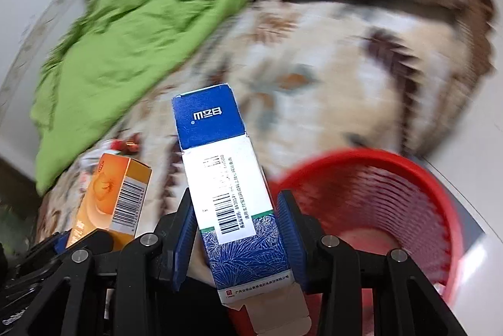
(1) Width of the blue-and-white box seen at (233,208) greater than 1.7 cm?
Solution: yes
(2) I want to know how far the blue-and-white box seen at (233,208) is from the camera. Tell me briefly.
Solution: The depth is 10.5 cm.
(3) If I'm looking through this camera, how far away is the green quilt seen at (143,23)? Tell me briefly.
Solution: Roughly 72.9 cm from the viewpoint.
